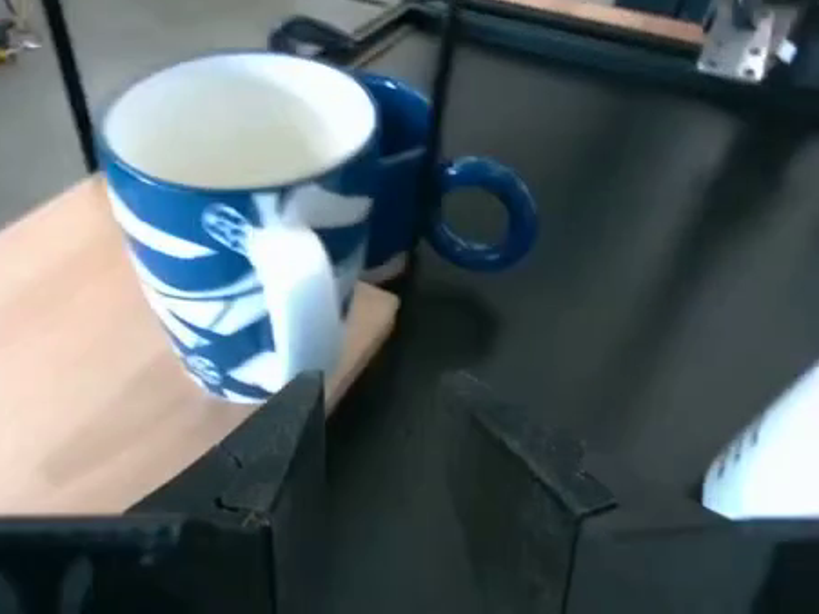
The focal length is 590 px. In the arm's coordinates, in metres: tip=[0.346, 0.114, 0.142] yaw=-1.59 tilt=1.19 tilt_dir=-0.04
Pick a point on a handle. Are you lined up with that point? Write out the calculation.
Handle: pixel (473, 171)
Going straight down, the gripper lands: below the image
Offset right in the image ≈ 0.062 m
Offset up in the image ≈ 0.185 m
Image right, in the arm's axes = (cos(yaw), sin(yaw)) = (cos(-1.59), sin(-1.59)) = (-0.019, -1.000)
Image up, in the arm's axes = (-sin(yaw), cos(yaw)) = (1.000, -0.019)
Move = offset right · image right + offset up · image up = 0.062 · (-0.019, -1.000) + 0.185 · (1.000, -0.019) = (0.184, -0.066) m
Goal = tip + move = (0.346, 0.114) + (0.184, -0.066) = (0.530, 0.048) m
Length of the move = √(0.184² + (-0.066)²) = 0.195 m
Lined up (within 0.02 m)? 0.195 ≥ 0.02, so no
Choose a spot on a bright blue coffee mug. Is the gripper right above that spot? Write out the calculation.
Bright blue coffee mug: pixel (238, 135)
Going straight down, the gripper lands: below the image
Offset right in the image ≈ -0.037 m
Offset up in the image ≈ 0.091 m
Image right, in the arm's axes = (cos(yaw), sin(yaw)) = (cos(-1.59), sin(-1.59)) = (-0.019, -1.000)
Image up, in the arm's axes = (-sin(yaw), cos(yaw)) = (1.000, -0.019)
Move = offset right · image right + offset up · image up = -0.037 · (-0.019, -1.000) + 0.091 · (1.000, -0.019) = (0.092, 0.035) m
Goal = tip + move = (0.346, 0.114) + (0.092, 0.035) = (0.438, 0.149) m
Length of the move = √(0.092² + 0.035²) = 0.098 m
Lined up (within 0.02 m)? 0.098 ≥ 0.02, so no
